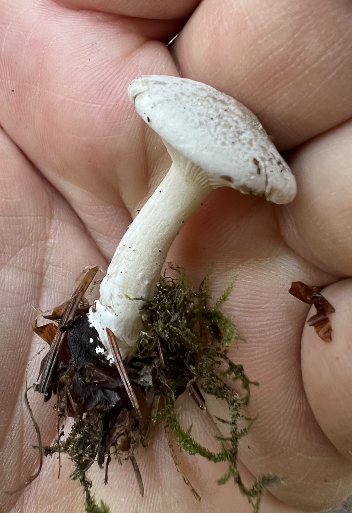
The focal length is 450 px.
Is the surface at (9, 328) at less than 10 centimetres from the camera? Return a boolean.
True
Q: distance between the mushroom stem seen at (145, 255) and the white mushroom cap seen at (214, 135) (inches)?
Roughly 0.9 inches in a straight line.
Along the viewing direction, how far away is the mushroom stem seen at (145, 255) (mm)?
It's 71 millimetres away.
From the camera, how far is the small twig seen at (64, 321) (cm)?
That's 7.7 centimetres.
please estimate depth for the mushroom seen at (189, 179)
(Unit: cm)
I'd estimate 6.8 centimetres.
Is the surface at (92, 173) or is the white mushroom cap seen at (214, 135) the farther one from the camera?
My answer is the surface at (92, 173).
